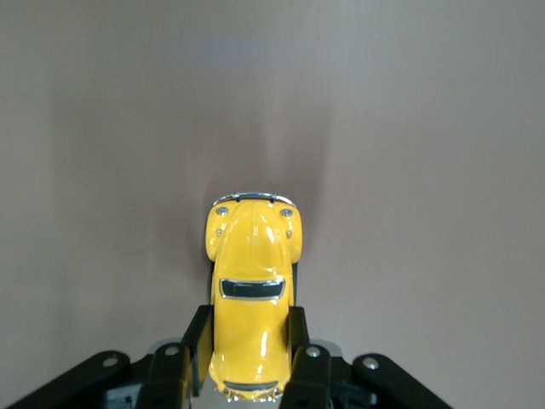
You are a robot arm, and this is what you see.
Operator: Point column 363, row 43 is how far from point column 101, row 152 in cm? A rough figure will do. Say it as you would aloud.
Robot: Fourteen centimetres
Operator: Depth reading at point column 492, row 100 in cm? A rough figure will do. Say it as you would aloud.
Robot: Seventeen centimetres
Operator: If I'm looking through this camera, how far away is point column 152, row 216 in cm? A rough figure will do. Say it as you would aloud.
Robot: Seventeen centimetres
